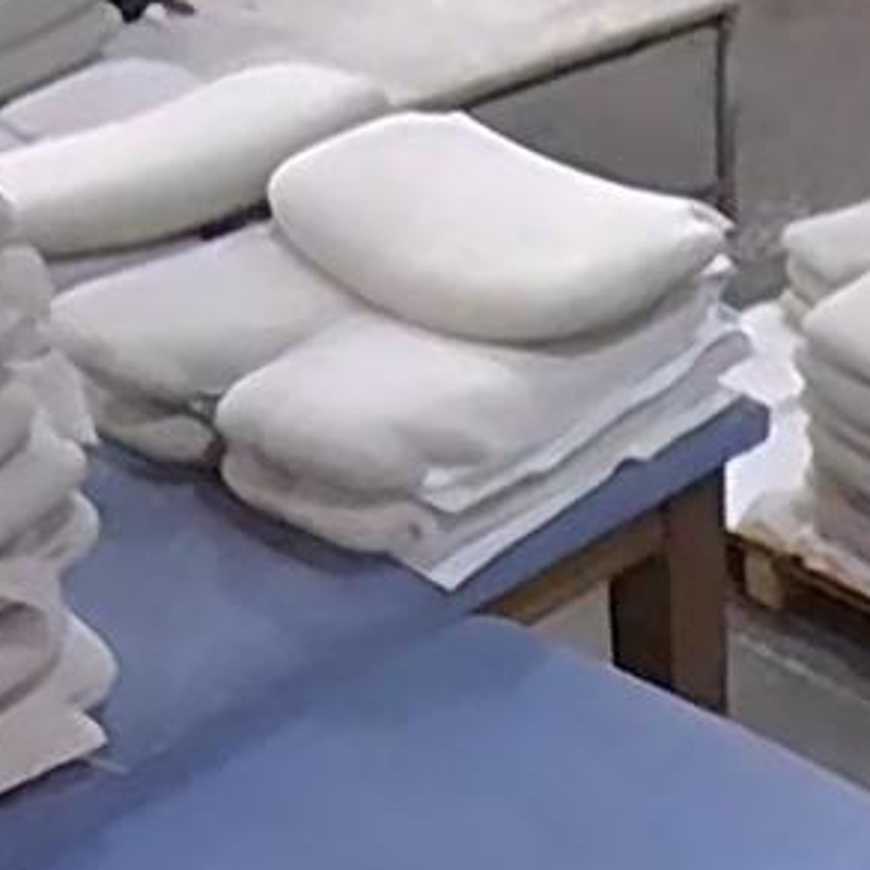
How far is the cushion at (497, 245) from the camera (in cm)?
146.4
